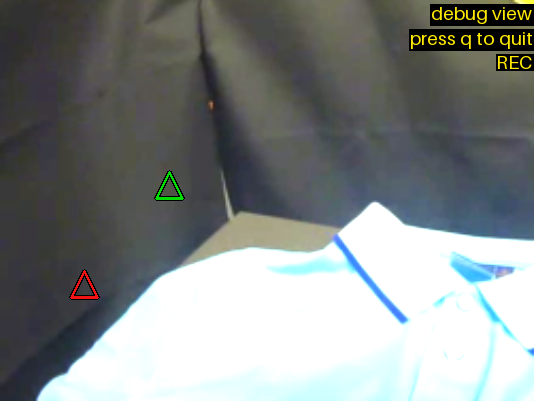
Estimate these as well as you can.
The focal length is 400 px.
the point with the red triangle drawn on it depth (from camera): 0.596 m.
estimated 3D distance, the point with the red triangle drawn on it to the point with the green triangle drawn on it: 0.238 m.
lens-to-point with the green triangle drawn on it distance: 0.671 m.
